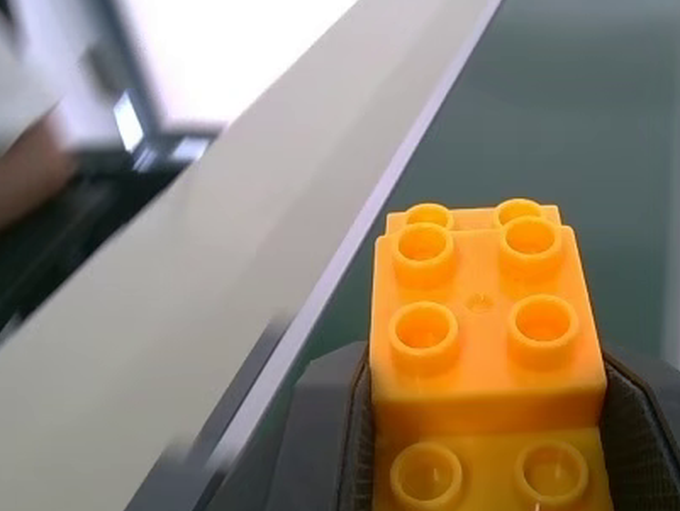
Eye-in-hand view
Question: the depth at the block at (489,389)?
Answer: 0.082 m

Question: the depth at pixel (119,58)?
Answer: 1.131 m

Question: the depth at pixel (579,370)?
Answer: 0.081 m

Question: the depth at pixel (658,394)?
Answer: 0.069 m

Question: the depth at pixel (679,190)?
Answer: 0.172 m

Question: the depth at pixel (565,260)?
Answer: 0.096 m

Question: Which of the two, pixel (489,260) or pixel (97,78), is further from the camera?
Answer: pixel (97,78)

